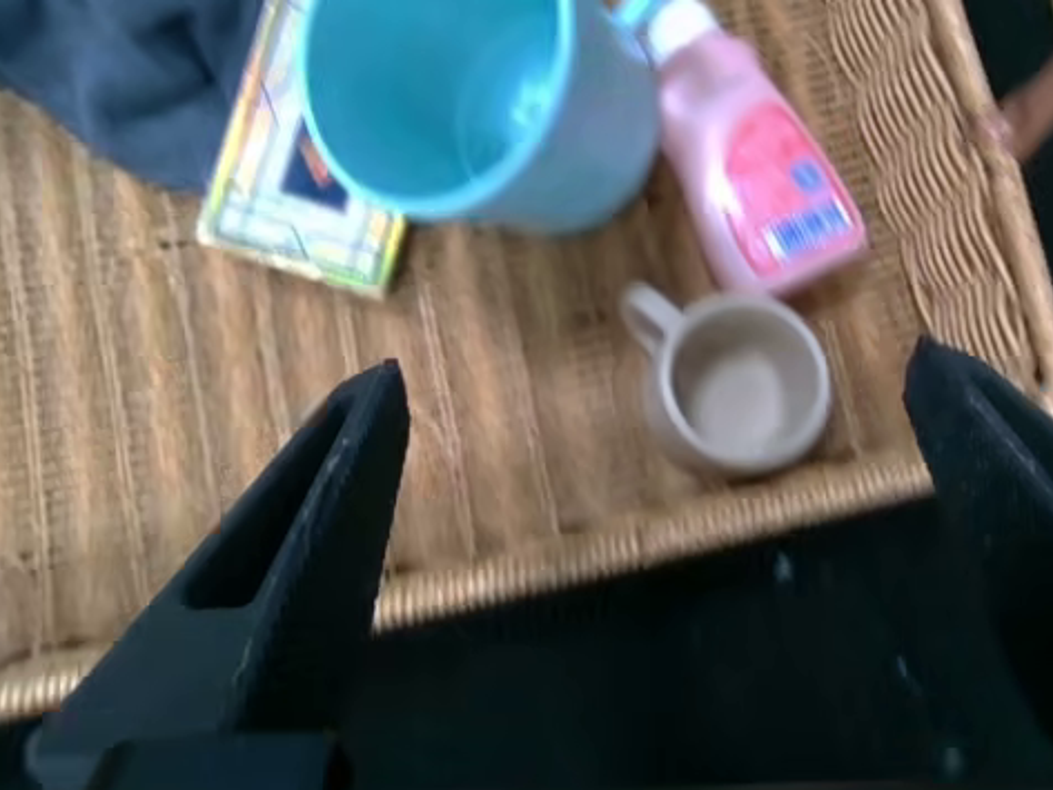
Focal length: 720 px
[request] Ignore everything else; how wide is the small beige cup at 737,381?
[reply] 5.6 centimetres
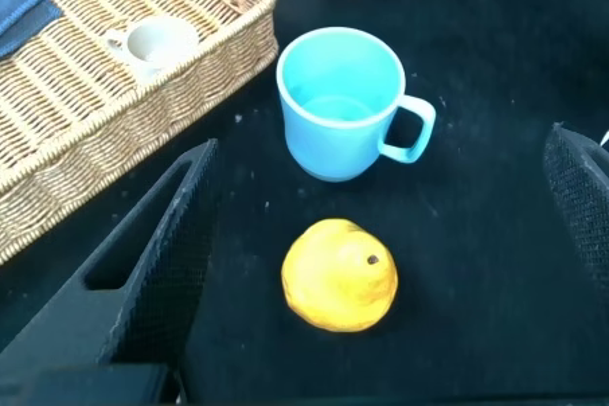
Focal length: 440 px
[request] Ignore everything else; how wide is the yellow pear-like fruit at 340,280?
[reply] 6.9 centimetres
